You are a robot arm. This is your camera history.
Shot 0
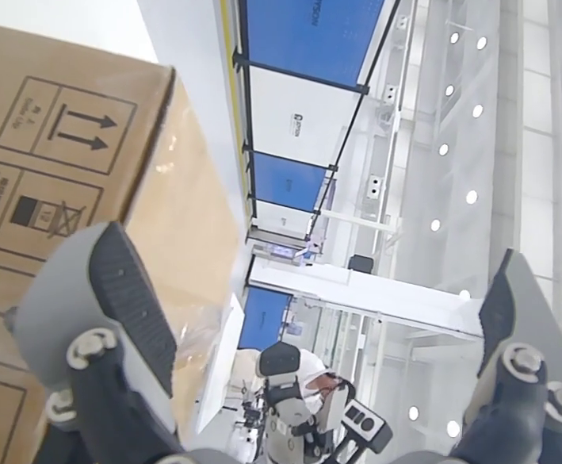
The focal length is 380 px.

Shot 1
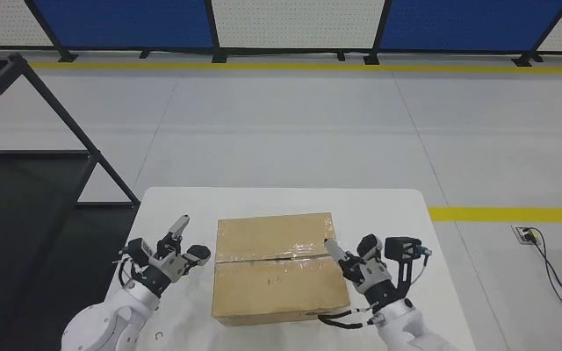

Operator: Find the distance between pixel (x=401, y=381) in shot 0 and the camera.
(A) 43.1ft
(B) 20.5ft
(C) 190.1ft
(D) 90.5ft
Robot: (B)
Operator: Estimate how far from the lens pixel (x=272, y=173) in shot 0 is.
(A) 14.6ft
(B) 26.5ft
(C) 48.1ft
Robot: (A)
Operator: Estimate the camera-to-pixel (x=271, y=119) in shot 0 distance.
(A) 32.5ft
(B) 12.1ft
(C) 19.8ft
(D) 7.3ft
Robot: (B)
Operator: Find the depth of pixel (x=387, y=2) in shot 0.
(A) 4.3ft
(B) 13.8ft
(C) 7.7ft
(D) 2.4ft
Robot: (C)
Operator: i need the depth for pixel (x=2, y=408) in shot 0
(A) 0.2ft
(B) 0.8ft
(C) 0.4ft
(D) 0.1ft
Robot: (C)
